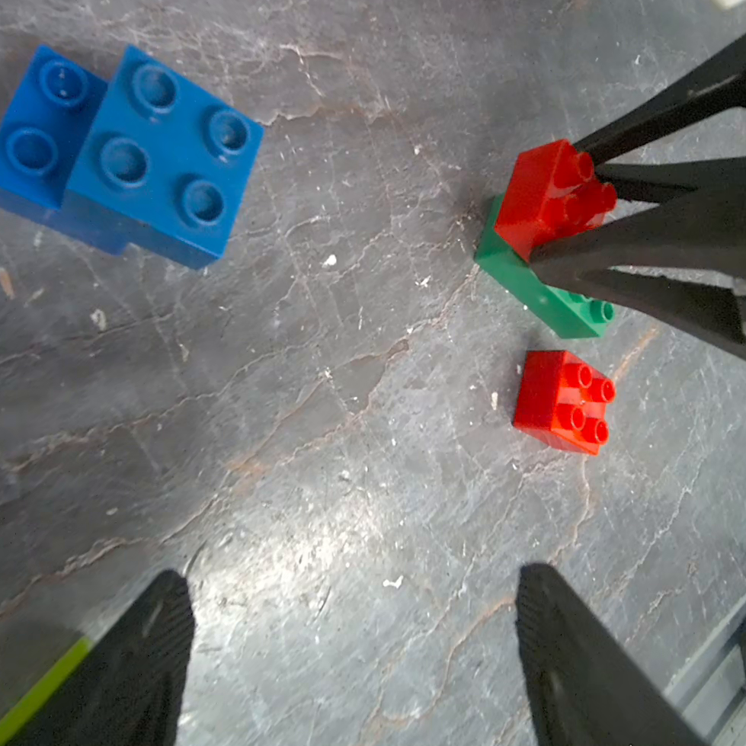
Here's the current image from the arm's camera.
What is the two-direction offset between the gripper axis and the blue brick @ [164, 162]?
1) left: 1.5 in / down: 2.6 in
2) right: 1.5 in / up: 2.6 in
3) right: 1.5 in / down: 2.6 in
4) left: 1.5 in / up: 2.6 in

4

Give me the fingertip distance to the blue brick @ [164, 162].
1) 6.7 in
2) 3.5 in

2

